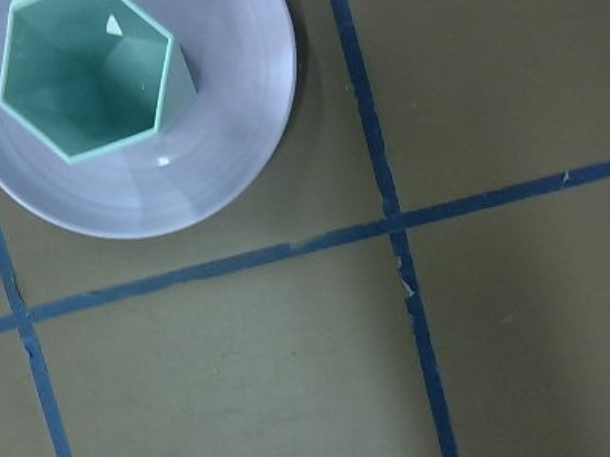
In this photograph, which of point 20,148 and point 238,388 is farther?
point 238,388

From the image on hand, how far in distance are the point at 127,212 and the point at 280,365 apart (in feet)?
0.440

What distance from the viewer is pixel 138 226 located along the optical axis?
1.371ft

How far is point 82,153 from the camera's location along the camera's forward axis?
1.091 ft

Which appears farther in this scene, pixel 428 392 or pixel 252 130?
pixel 428 392

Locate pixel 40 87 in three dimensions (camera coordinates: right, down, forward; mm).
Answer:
(-135, -72, 359)

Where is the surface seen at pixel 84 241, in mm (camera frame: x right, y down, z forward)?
(-138, 8, 442)

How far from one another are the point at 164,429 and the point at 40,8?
268 millimetres

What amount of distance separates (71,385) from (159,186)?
0.144m

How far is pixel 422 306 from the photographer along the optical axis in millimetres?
441

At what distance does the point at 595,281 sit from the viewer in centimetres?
43.6

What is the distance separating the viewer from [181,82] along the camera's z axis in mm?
368

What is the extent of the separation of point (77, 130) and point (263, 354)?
0.584ft

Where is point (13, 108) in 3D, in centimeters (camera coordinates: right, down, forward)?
(-13.7, -5.6, 32.9)

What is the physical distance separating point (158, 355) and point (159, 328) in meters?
0.018

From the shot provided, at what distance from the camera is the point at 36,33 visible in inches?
13.48

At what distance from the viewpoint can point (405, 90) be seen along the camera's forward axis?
423 mm

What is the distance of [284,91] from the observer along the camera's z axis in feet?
1.320

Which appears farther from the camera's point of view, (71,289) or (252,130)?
(71,289)

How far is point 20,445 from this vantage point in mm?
461

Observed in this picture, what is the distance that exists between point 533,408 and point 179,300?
0.228 meters
